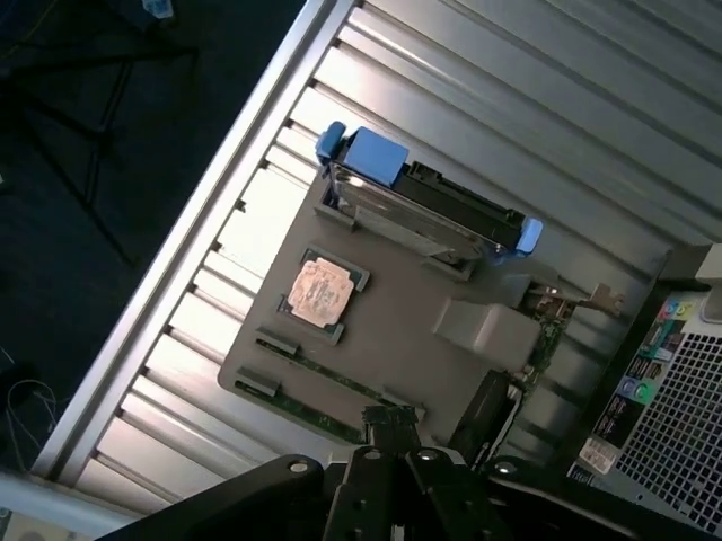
The tray at x=406, y=327 has a depth from the camera of 0.363 metres.
The camera sees the ram at x=340, y=389 at a depth of 0.360 metres.
From where the picture was taken, the spot at x=687, y=316 is about 0.325 metres away.
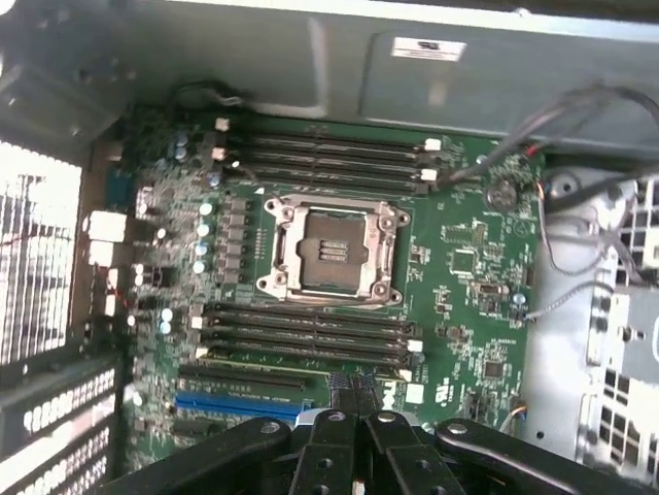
The spot at x=479, y=325 has a depth from the camera of 0.288 metres.
The camera sees the spot at x=175, y=248 at a depth of 0.292 metres.
From where the picture was taken, the empty processor socket at x=330, y=245 is about 0.288 metres away.
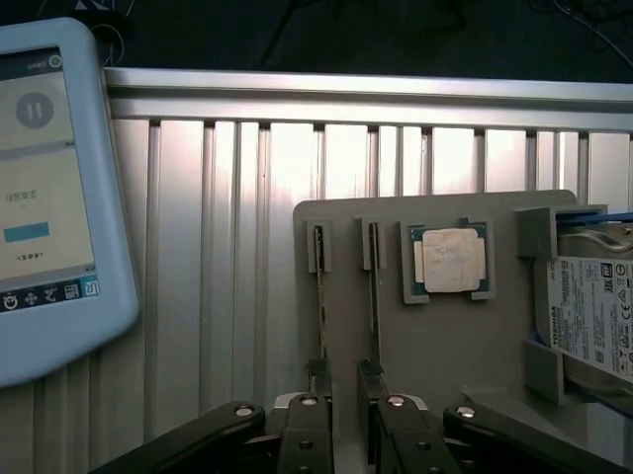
The spot at x=115, y=19 has a depth from the camera of 1.112 metres.
The camera sees the pale blue tablet at x=49, y=197 at a depth of 0.249 metres.
From where the picture was taken, the hard drive at x=593, y=316 is about 0.216 metres away.
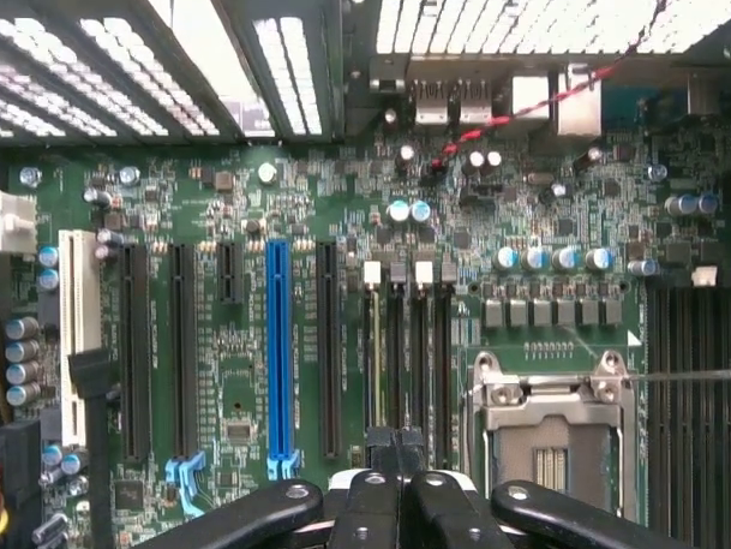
The spot at x=316, y=330 has a depth from the camera of 0.202 metres.
The camera sees the silver processor socket at x=551, y=416 at a depth of 0.202 metres.
From where the picture was taken, the spot at x=533, y=237 is about 0.206 metres away.
